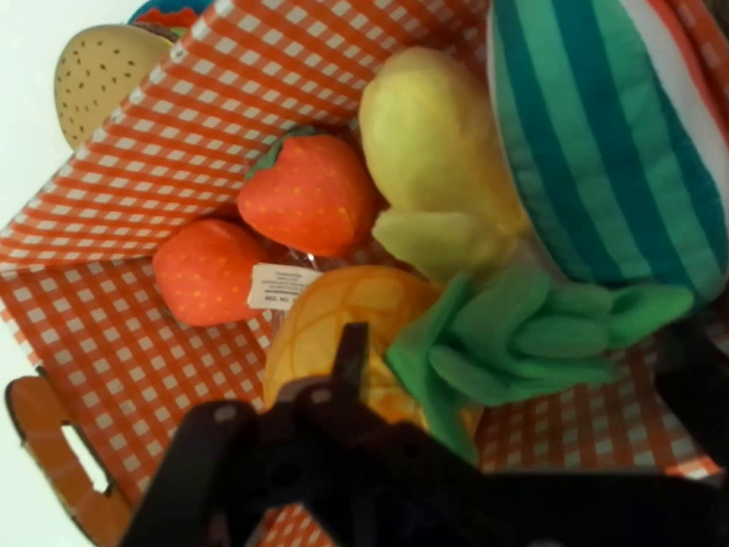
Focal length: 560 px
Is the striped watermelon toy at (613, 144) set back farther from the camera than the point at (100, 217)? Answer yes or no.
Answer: no
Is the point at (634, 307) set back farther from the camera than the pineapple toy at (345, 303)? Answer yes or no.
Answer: no
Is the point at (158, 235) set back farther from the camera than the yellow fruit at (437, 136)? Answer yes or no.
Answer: yes
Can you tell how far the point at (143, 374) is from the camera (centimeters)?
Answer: 26.1 cm
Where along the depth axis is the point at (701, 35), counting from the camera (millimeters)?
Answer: 126 mm
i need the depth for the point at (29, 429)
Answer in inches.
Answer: 8.1 in
